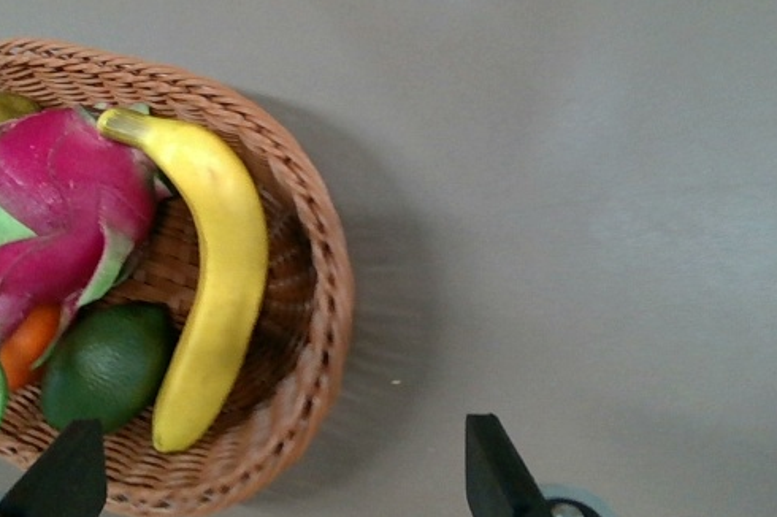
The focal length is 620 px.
Does the banana at pixel (206, 172) lie within pixel columns width / 2 to width?

no

If the banana at pixel (206, 172) slid a bit leftward in the camera's view, would the room between it and the gripper become larger or smaller?

larger

